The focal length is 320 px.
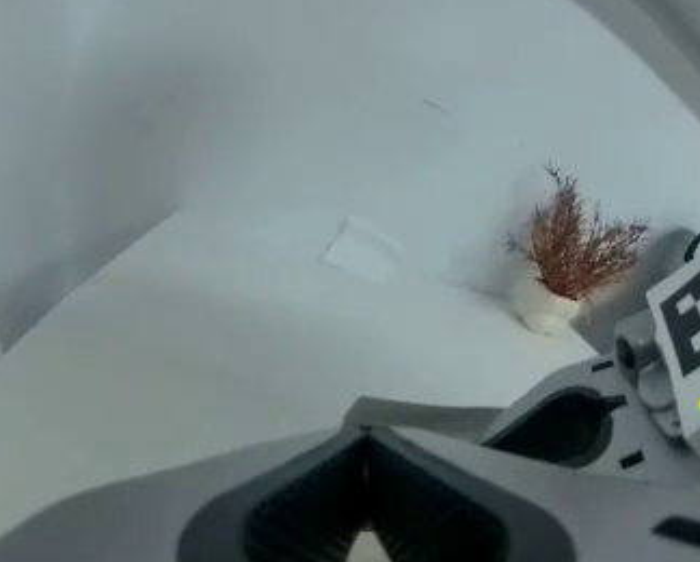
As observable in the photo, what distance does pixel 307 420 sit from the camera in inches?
9.35

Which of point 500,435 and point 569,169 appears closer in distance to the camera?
point 500,435

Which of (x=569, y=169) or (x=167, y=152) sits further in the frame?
(x=569, y=169)

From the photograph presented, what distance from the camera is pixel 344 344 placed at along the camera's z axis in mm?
339

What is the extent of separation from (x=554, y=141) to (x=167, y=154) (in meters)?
0.654

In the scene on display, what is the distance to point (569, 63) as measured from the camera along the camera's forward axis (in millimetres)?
426

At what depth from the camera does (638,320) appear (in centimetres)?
13.2

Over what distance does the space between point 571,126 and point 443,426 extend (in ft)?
1.875

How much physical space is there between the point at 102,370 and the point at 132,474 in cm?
8.7

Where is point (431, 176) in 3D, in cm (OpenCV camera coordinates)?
(13.2, -17.2, 50.7)

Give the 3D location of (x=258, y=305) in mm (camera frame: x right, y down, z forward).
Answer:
(-99, 27, 348)

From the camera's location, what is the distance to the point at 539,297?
0.506m

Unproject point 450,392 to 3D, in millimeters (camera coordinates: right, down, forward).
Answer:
(103, 116, 319)

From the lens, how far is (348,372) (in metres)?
0.302

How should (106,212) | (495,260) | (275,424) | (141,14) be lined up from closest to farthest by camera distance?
(275,424) < (141,14) < (106,212) < (495,260)

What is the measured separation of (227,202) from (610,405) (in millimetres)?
530

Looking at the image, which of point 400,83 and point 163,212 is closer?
point 400,83

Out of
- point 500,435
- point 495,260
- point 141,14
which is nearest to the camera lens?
point 500,435

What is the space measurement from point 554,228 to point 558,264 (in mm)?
65

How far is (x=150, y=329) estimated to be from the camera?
10.22 inches

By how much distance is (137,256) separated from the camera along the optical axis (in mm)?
345

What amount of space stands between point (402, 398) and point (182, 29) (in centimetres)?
56.3

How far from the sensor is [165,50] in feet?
1.264
